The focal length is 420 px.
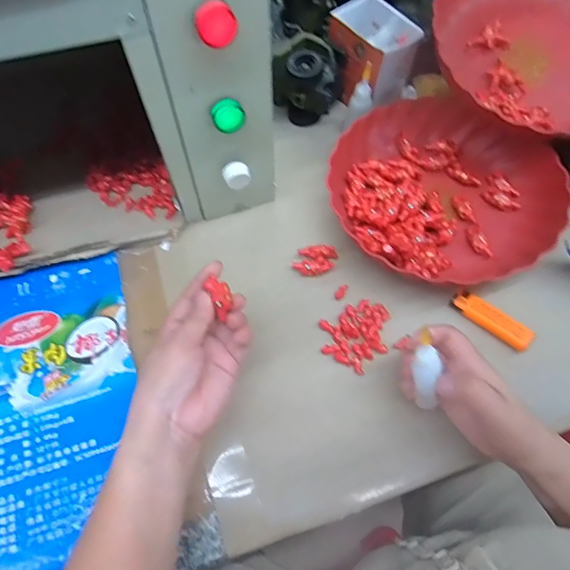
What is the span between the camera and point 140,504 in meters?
0.27

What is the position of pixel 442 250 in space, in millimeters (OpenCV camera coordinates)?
(167, -37, 447)

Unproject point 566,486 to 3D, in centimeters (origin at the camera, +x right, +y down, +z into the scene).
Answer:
(21.5, 15.4, 31.7)

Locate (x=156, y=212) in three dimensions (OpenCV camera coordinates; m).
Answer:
(-0.141, -0.079, 0.461)

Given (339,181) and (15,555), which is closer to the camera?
(15,555)

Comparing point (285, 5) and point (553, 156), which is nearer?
point (553, 156)

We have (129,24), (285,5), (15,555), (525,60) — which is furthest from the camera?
(285,5)

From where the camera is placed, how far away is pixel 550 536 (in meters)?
0.27

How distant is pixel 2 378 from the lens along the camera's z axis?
15.43 inches

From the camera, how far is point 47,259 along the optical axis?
1.416ft

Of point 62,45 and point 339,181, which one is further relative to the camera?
point 339,181

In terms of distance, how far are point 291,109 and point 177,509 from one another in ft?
1.55

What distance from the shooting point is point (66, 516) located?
33.8 cm

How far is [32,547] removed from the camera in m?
0.33

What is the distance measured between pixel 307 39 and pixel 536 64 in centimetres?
27.2

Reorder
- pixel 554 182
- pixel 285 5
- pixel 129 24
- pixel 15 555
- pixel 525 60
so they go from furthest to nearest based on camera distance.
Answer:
pixel 285 5, pixel 525 60, pixel 554 182, pixel 15 555, pixel 129 24

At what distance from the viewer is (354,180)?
494 millimetres

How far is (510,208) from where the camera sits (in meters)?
0.48

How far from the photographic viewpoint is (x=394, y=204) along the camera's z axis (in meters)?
0.46

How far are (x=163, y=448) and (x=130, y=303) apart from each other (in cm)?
18.8

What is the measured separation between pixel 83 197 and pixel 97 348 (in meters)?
0.18

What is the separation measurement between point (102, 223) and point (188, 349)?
0.23m

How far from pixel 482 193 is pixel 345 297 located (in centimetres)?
21.1
